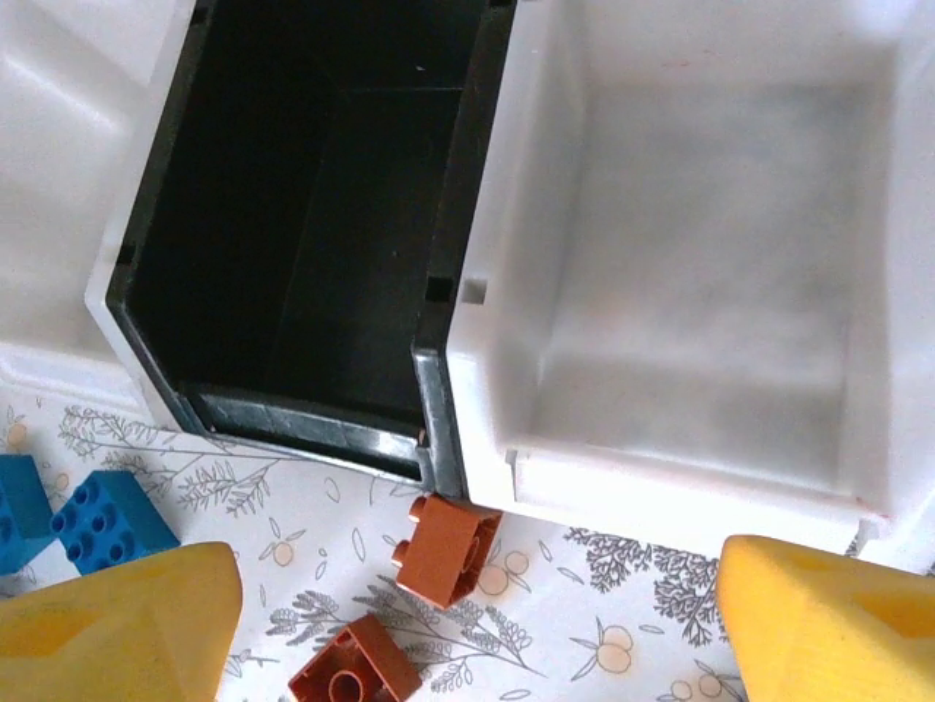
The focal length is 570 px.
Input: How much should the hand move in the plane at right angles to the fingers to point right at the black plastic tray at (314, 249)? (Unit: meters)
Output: Left 0.069 m; up 0.005 m
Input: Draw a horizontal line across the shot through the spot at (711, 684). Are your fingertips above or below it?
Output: Above
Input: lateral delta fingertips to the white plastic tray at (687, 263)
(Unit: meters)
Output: Right 0.078 m
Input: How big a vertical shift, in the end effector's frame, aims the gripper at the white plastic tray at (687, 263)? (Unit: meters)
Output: Up 0.013 m
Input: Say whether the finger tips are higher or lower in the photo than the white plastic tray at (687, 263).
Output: Lower
